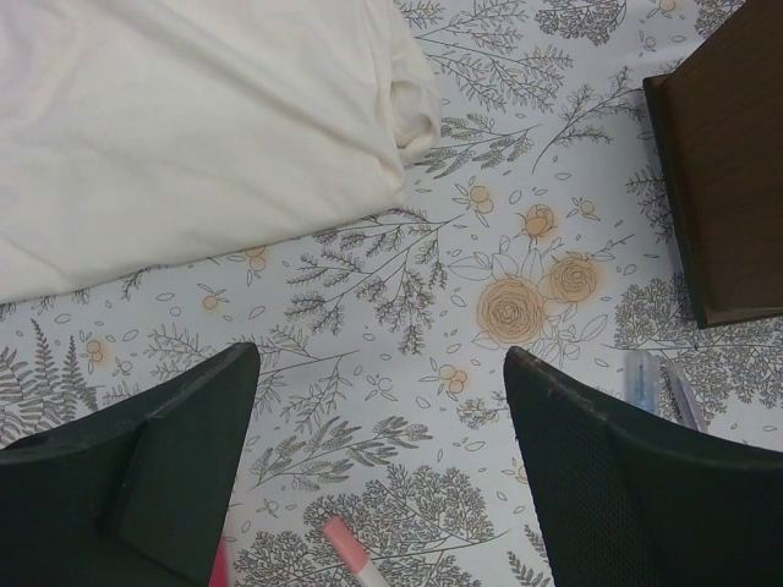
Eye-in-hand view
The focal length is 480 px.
(1) Along the approach axis only, how far from the fingertips to the dark brown wooden desk organiser near x=716, y=110?
Solution: 13.6 cm.
(2) how far ahead of the gripper tips is the white cloth near x=178, y=131 along its axis
Solution: 16.9 cm.
(3) Work out how far left or right the dark brown wooden desk organiser near x=716, y=110 is from the claw.
Solution: 16.2 cm to the right.
(4) right of the claw: the white cloth near x=178, y=131? (yes/no)
Solution: No.
